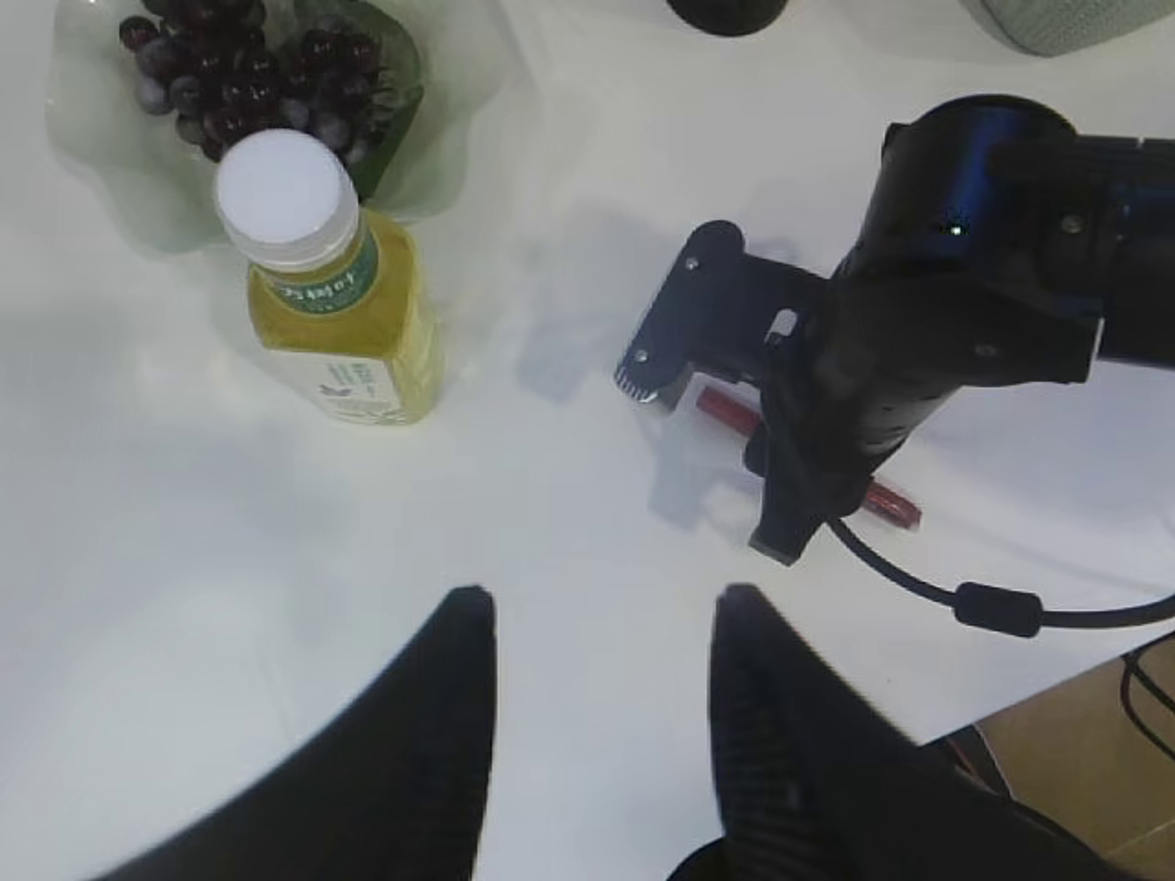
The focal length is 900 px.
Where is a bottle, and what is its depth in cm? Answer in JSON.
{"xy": [340, 316], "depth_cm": 33.0}
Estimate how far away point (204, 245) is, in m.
0.429
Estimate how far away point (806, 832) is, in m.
0.076
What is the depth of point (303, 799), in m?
0.072
